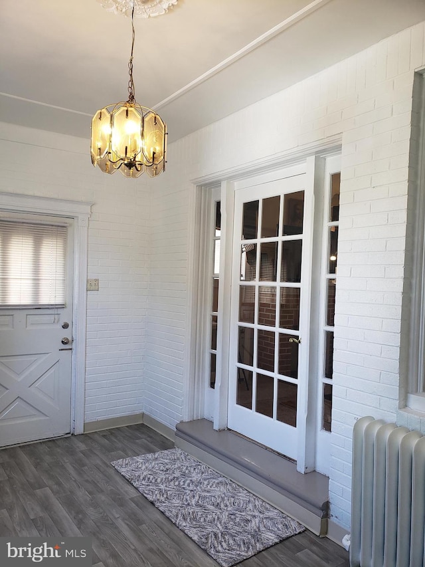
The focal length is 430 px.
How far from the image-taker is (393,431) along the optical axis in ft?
6.70

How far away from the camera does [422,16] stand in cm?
206

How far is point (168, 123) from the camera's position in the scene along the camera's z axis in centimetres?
361

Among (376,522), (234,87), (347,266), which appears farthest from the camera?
(234,87)

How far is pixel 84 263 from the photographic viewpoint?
4.05m

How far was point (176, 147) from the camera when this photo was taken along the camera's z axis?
4074mm

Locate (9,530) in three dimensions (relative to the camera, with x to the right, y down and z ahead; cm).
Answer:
(-116, 141, 247)

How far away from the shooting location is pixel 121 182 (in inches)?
168

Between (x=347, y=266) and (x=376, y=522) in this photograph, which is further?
(x=347, y=266)

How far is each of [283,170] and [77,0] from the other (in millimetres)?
1687

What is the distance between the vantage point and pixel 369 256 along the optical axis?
2.33 m

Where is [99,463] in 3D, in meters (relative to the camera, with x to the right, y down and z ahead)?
(-0.89, 1.42, 3.41)

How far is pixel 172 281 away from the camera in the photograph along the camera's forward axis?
4.05 metres

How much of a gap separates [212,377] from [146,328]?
0.95 m

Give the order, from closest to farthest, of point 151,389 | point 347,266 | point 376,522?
point 376,522
point 347,266
point 151,389

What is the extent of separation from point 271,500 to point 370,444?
3.31 feet

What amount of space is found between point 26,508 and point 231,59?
3.02 metres

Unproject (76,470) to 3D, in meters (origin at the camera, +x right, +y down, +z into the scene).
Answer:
(-1.03, 1.42, 3.29)

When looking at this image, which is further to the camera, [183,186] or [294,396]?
[183,186]

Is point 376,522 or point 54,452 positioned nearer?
point 376,522

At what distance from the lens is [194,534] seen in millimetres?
2480

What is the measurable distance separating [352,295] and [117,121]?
1.53 m

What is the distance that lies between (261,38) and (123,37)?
75cm
